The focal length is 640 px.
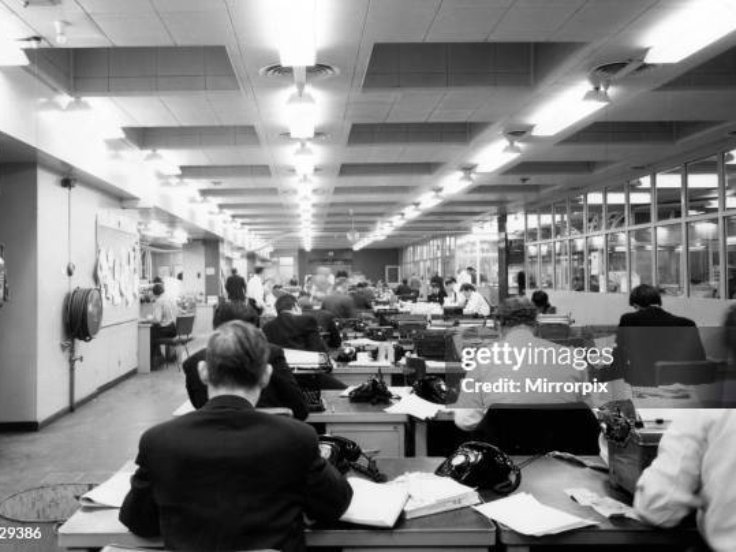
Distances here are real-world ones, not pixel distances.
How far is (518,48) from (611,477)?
4.11 metres

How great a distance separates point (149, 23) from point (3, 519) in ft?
10.5

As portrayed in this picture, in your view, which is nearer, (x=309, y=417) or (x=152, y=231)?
(x=309, y=417)

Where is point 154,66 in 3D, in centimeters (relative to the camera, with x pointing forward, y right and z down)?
(547, -183, -180)

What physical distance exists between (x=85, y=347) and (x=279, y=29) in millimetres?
4792

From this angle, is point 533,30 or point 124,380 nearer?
point 533,30

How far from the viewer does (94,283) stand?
25.3 ft

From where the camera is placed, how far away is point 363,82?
5434mm

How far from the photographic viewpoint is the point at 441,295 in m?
12.9

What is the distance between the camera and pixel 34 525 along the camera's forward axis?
3.29 metres

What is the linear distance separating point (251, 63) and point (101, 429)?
3.69 meters

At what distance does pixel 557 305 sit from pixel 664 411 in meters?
10.6

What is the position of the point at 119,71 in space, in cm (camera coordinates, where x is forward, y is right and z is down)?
(556, -217, -178)

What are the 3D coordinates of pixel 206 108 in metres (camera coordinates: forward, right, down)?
(6.19, -1.57, -1.63)

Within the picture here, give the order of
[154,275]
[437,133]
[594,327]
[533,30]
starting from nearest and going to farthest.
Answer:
[533,30]
[437,133]
[594,327]
[154,275]

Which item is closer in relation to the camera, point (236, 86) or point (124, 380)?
point (236, 86)

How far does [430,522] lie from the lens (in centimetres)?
198

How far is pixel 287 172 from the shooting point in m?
9.82

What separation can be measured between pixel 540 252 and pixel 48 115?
11.3 metres

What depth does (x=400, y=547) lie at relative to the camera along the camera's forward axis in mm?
1947

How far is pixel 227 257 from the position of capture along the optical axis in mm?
19843

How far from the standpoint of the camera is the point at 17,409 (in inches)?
236

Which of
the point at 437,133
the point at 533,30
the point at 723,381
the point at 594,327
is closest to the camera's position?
the point at 723,381
